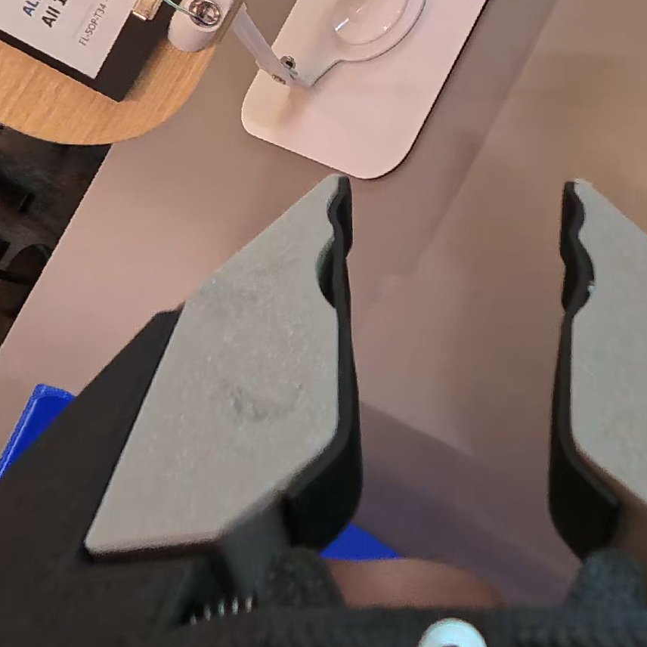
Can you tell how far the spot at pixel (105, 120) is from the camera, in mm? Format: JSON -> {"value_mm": 271}
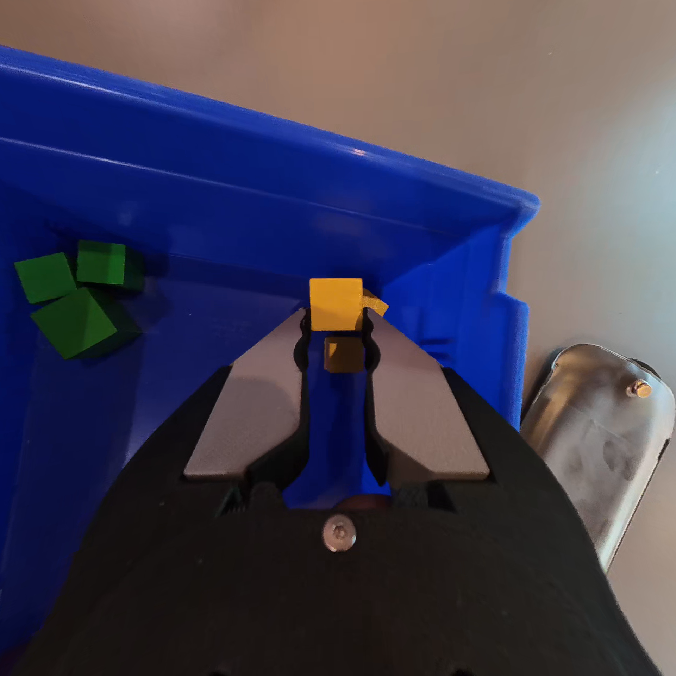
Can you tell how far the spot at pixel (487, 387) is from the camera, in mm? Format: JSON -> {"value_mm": 96}
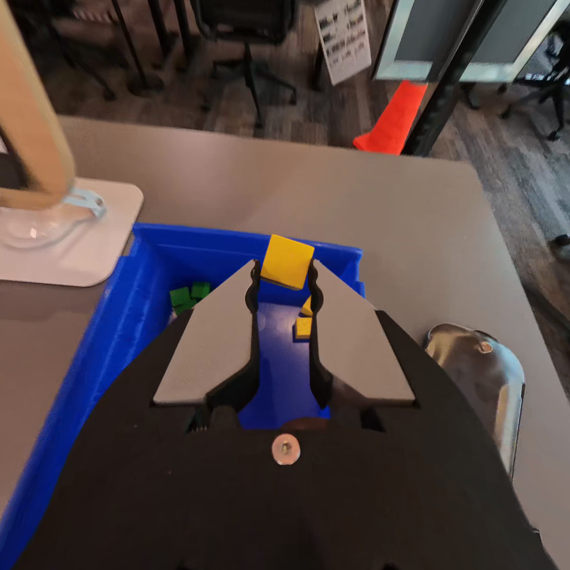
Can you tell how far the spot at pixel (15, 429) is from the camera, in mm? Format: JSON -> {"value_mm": 227}
